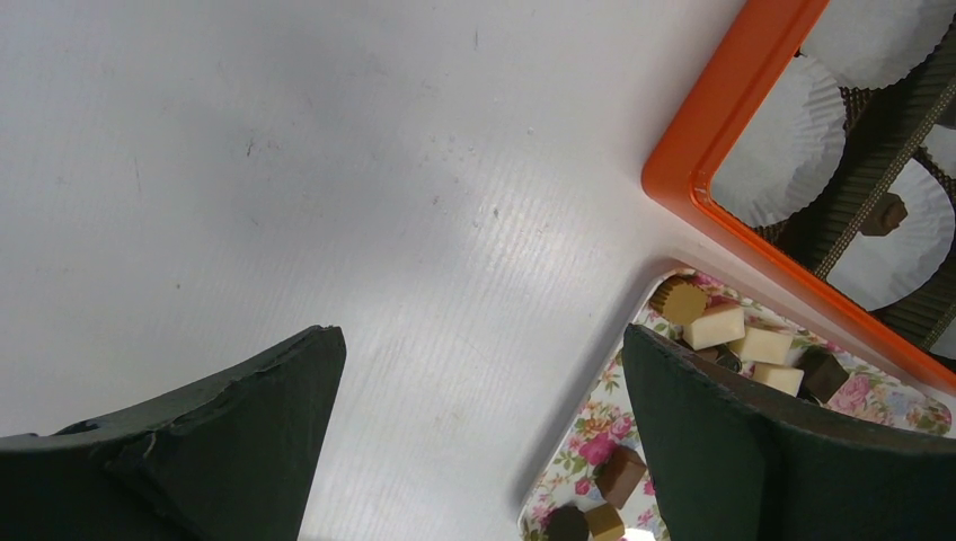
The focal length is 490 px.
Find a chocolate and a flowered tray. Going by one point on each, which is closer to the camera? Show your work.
Chocolate: pixel (626, 468), depth ≈ 32.2 cm
Flowered tray: pixel (874, 399), depth ≈ 37.0 cm
Comparison: 32.2 < 37.0
Closer to the camera: chocolate
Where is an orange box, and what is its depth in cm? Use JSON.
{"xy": [771, 27], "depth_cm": 24.2}
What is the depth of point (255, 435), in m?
0.095
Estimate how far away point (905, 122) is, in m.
0.270
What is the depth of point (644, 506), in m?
0.354
